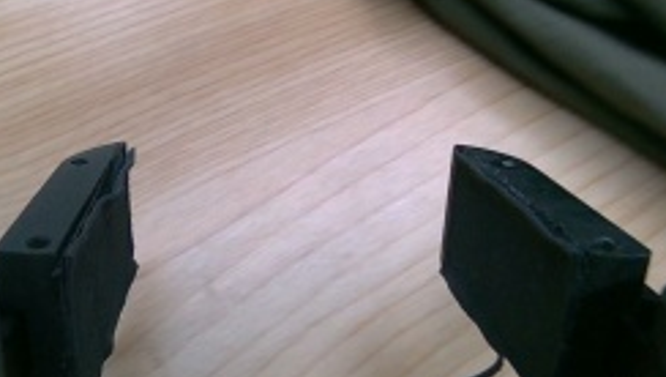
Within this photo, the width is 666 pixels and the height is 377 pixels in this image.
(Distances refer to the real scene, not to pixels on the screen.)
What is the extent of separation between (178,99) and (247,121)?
0.02m

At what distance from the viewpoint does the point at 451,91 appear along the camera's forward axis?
162mm

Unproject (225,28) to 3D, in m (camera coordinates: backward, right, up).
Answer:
(-0.156, -0.029, 0.043)

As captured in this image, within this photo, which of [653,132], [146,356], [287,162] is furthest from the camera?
[653,132]

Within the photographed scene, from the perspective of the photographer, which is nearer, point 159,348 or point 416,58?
point 159,348

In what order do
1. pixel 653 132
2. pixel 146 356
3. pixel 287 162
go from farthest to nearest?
pixel 653 132 → pixel 287 162 → pixel 146 356

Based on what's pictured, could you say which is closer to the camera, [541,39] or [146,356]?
[146,356]

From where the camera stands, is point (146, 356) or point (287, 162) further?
point (287, 162)

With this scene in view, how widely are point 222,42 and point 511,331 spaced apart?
104 mm

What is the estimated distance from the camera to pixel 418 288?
0.443ft

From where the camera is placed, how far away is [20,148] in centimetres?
12.8

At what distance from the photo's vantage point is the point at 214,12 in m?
0.16

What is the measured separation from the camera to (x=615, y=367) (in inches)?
3.04

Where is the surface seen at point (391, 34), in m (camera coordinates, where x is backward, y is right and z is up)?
(-0.166, 0.016, 0.043)

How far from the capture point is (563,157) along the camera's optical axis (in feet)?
0.52

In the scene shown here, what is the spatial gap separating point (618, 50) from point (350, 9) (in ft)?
0.24

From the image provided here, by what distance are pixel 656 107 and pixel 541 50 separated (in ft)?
0.10

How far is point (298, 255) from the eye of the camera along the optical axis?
5.21 inches

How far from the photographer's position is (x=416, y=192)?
146mm

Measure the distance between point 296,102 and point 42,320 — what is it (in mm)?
96

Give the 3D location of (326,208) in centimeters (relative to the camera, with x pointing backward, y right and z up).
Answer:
(-13.9, -0.2, -0.5)

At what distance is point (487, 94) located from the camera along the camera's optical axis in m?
0.16

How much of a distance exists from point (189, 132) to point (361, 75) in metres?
0.05
